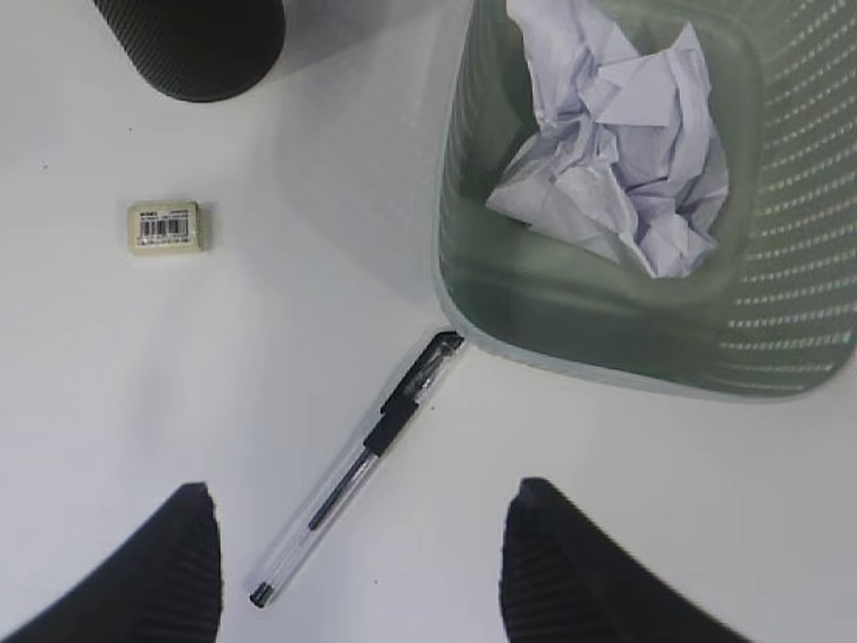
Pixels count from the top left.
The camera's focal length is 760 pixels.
* **the yellowish eraser at (162, 225) max extent:** 34 mm
* **required jaw opening for the yellowish eraser at (162, 225):** 24 mm
* **sensor-to-pen at (334, 496) distance:** 348 mm
